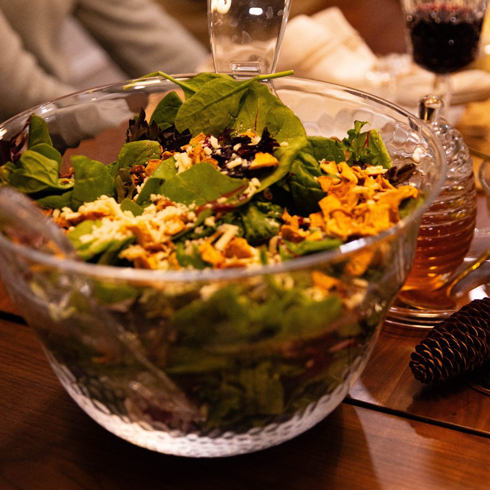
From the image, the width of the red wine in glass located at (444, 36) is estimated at 6 centimetres.
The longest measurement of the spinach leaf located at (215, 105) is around 8 centimetres.
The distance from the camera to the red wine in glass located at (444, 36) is 74 centimetres.
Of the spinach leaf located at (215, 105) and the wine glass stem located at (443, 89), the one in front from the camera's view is the spinach leaf.
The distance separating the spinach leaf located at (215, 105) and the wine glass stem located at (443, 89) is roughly 38 centimetres.
